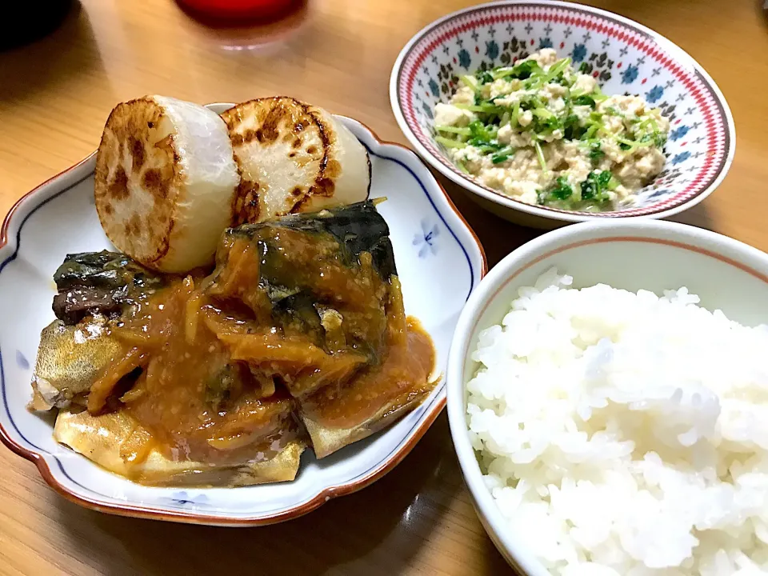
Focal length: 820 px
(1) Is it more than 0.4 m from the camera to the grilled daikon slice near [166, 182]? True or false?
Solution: False.
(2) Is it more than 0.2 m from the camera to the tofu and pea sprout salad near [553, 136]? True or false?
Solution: True.
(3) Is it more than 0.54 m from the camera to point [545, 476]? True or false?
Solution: False.
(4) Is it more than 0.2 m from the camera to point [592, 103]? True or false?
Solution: True.
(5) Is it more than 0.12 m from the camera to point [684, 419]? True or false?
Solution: True.
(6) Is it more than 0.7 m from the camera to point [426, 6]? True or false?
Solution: False.
